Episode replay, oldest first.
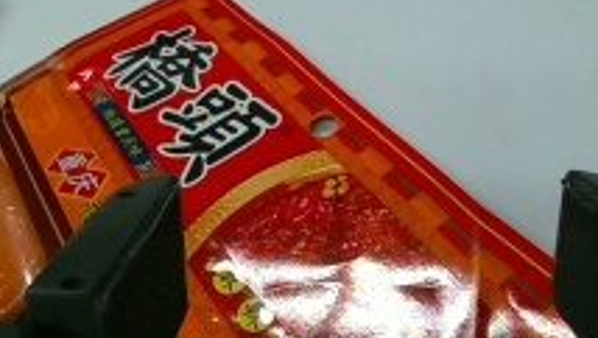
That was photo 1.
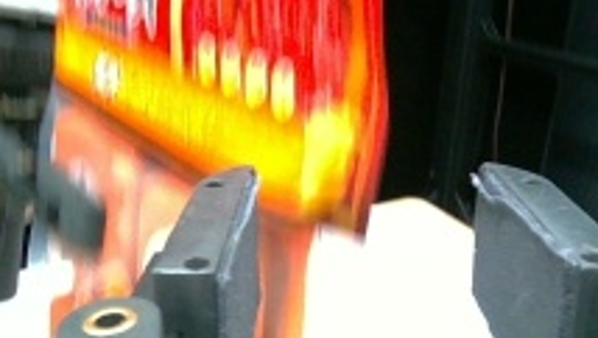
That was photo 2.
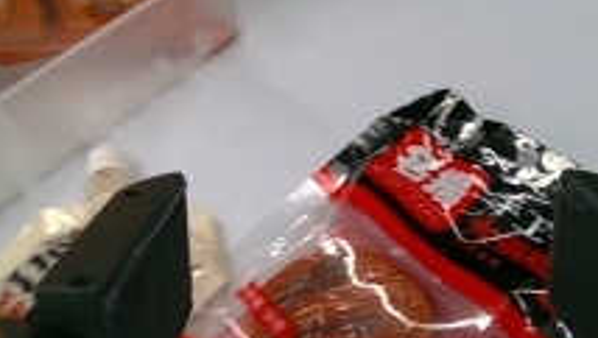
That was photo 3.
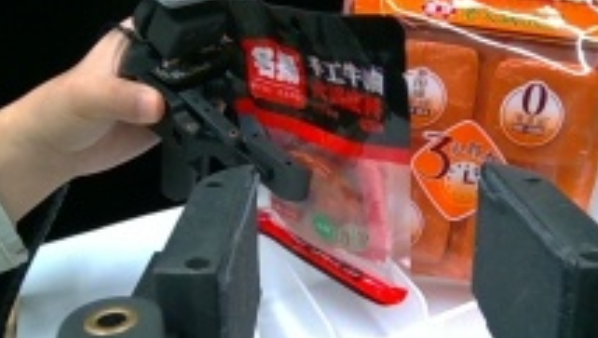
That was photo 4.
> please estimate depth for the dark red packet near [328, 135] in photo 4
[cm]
approximately 29.1 cm
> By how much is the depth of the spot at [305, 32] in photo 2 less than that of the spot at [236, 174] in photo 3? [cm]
12.0 cm
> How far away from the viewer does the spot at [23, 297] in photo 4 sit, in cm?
approximately 46.3 cm
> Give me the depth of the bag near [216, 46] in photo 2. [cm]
approximately 17.5 cm
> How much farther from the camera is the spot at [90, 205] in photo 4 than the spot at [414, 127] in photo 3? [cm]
98.8 cm
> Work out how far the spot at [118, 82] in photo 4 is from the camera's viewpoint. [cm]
approximately 34.5 cm
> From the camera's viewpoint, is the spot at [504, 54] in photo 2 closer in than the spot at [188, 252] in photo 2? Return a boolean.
false
